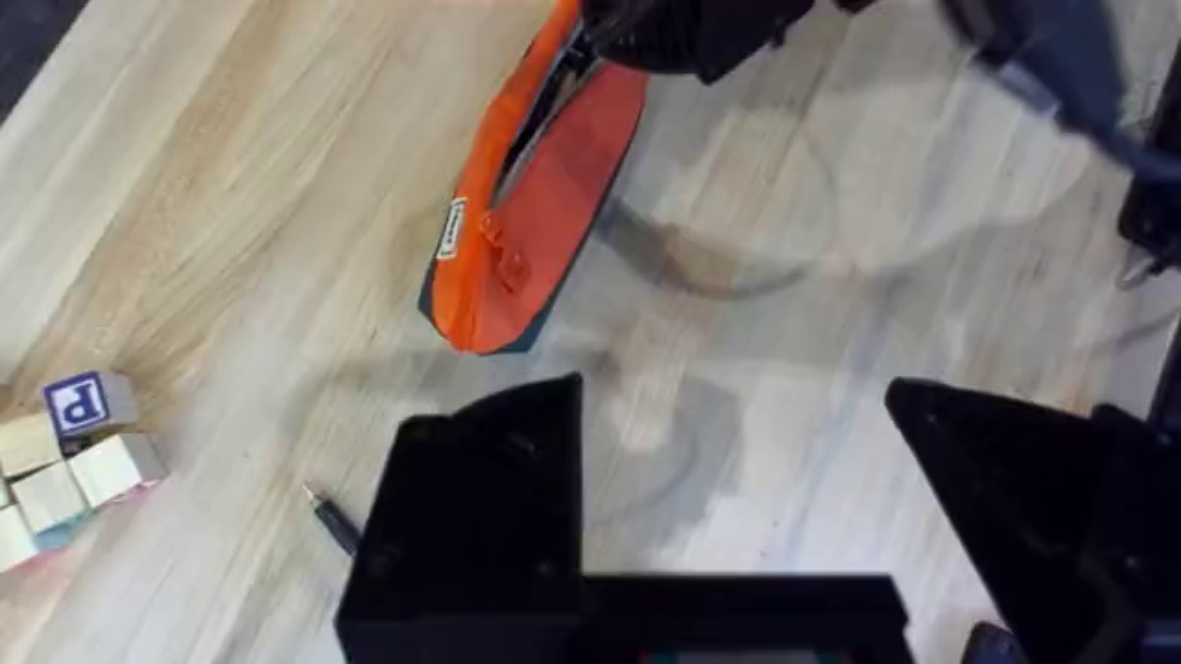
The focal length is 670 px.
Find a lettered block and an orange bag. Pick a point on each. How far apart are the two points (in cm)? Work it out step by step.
Lettered block: pixel (93, 397), depth: about 37.1 cm
Orange bag: pixel (530, 192), depth: about 36.3 cm
Gap in the image plane: about 26.6 cm
Depth gap = 37.1 - 36.3 = 0.8 cm
Straight-line distance = sqrt(gap in the image plane^2 + depth gap^2) = sqrt(26.6^2 + 0.8^2) = 26.6 cm
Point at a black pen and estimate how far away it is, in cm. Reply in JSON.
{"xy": [342, 532], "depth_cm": 39.8}
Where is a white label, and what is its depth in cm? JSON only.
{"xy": [449, 246], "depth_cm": 35.7}
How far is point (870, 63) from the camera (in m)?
0.489
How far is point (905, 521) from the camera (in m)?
0.447
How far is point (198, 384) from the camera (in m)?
0.407
